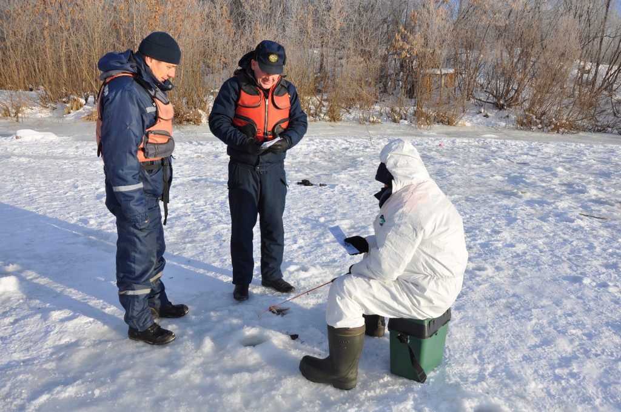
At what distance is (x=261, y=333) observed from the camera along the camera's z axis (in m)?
3.24

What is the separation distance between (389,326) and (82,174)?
19.2 feet

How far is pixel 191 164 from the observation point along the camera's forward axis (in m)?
7.99

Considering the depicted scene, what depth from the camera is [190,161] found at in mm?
8203

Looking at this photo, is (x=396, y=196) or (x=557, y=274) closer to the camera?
(x=396, y=196)

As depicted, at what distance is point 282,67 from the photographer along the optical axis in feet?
11.6

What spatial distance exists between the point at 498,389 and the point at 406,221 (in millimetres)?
1094

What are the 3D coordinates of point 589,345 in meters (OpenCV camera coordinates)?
(1.73, 0.87, 3.12)

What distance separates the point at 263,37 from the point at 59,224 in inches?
379

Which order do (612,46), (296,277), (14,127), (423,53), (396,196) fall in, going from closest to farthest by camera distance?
(396,196) < (296,277) < (14,127) < (423,53) < (612,46)

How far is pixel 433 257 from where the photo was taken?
8.24 ft

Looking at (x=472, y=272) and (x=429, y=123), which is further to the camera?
(x=429, y=123)

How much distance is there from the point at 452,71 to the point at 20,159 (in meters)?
11.0

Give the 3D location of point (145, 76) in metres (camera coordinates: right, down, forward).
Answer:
(-0.95, -0.75, 2.90)

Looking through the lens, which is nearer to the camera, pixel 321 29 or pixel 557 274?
pixel 557 274

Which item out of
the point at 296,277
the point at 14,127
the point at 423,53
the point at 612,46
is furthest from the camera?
the point at 612,46

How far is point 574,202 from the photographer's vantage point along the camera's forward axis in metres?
6.03

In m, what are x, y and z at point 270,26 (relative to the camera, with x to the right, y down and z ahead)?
(-1.16, -5.19, 14.49)

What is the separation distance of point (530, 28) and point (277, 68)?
14.1 meters

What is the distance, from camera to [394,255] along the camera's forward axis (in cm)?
247

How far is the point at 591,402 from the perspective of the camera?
103 inches

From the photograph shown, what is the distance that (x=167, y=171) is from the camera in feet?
10.5

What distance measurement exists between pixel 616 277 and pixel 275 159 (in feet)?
9.51
